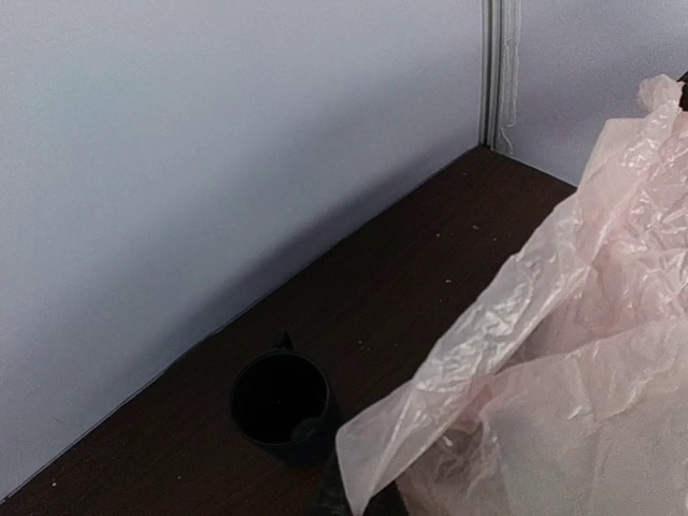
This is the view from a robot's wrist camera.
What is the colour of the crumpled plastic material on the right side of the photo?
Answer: Pale translucent pink
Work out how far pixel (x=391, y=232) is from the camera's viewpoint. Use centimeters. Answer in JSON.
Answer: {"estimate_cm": 52}
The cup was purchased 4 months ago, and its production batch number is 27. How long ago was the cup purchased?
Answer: The cup was purchased 4 months ago.
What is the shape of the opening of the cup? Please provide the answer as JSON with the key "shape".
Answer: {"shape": "round"}
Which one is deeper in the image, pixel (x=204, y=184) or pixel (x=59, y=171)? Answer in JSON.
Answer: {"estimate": "pixel (x=204, y=184)"}
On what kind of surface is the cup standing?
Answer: The cup is standing on a dark brown surface.
